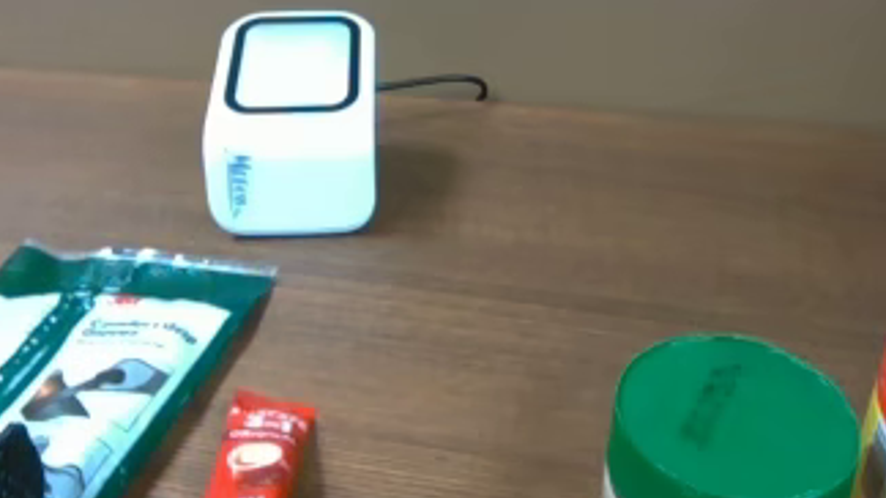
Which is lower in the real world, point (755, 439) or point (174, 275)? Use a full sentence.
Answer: The one that's lower is point (174, 275).
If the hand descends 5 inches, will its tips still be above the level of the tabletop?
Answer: Yes.
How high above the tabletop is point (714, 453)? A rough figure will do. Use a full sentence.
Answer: Measured up from the tabletop, point (714, 453) is at 4 inches.
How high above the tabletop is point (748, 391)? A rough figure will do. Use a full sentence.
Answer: Relative to the tabletop, the height of point (748, 391) is 4 inches.
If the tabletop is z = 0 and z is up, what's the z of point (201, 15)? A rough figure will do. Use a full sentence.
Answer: Relative to the tabletop, the height of point (201, 15) is 2 inches.
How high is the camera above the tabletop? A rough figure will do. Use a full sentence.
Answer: The lens's height over the tabletop is 10 inches.
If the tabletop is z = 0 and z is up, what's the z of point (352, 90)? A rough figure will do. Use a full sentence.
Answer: Relative to the tabletop, the height of point (352, 90) is 3 inches.
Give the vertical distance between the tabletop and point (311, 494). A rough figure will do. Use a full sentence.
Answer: Measured up from the tabletop, point (311, 494) is at 0 inches.
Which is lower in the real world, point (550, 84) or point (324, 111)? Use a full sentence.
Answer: Of point (550, 84) and point (324, 111), point (550, 84) is lower.
